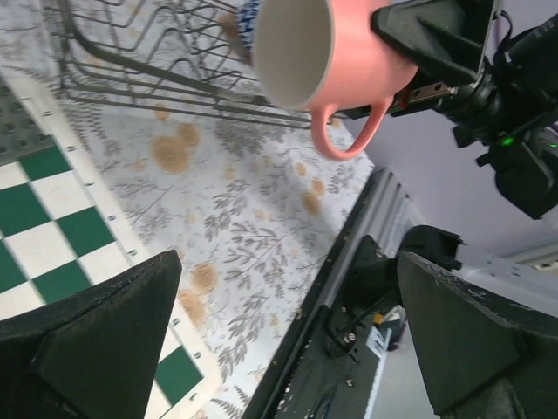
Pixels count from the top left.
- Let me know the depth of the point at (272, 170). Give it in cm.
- Around 52.2 centimeters.
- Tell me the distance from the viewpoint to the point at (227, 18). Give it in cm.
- Close to 59.1 centimeters.
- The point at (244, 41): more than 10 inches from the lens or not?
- yes
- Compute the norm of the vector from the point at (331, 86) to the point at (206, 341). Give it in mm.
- It comes to 263 millimeters.
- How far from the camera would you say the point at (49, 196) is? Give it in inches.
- Depth: 12.5 inches.
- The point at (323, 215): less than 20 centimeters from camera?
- no
